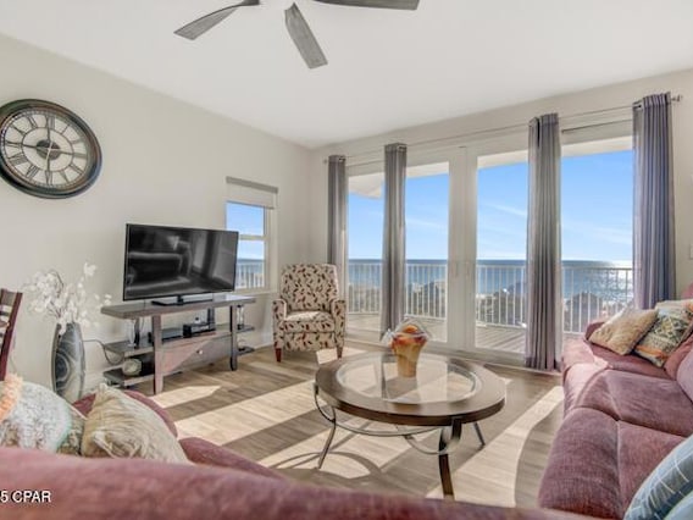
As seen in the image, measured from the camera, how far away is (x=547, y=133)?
11.4 ft

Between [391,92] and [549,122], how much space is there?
1523 mm

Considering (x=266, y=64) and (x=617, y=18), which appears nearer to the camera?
(x=617, y=18)

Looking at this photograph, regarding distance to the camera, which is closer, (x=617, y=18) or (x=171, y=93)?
(x=617, y=18)

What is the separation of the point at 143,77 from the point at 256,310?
2.68m

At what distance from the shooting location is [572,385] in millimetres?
2011

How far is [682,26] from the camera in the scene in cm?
244

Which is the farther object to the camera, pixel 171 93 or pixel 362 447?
pixel 171 93

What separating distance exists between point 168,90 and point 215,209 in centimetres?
121

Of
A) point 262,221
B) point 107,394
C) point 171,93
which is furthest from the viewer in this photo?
point 262,221

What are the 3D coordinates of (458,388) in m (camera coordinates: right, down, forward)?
(0.59, 0.68, 1.94)

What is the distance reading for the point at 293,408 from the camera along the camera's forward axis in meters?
2.75

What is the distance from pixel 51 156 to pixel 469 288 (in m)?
3.94

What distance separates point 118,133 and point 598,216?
4512 mm

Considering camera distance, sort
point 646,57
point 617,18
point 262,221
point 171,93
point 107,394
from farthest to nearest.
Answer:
point 262,221
point 171,93
point 646,57
point 617,18
point 107,394

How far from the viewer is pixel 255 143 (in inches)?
177

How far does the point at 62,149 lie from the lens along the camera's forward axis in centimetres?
289

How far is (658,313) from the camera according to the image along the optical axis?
2.40 m

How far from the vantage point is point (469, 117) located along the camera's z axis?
4.01 metres

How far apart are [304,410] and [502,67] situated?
310cm

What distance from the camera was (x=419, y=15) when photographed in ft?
7.65

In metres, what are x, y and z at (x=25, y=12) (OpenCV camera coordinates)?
(-2.04, -1.57, 2.36)

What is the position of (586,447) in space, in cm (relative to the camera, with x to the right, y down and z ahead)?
(82, 64, 125)
